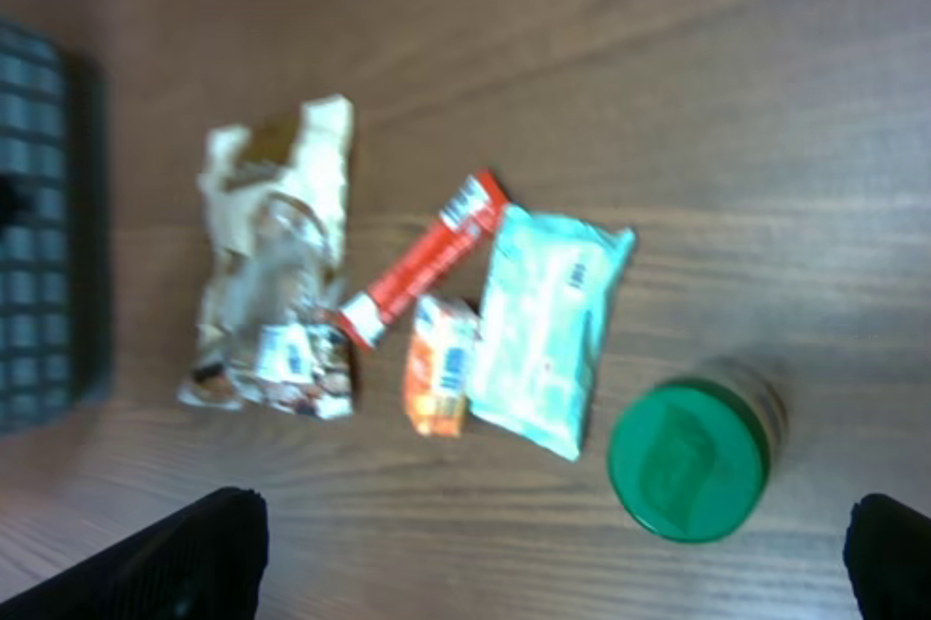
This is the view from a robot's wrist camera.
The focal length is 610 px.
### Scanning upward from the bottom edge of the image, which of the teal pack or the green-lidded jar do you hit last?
the teal pack

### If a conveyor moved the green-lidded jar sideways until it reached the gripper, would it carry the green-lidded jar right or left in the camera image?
left

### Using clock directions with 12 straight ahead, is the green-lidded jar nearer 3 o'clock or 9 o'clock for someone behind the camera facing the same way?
3 o'clock

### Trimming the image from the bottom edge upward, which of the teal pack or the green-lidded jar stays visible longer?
the teal pack

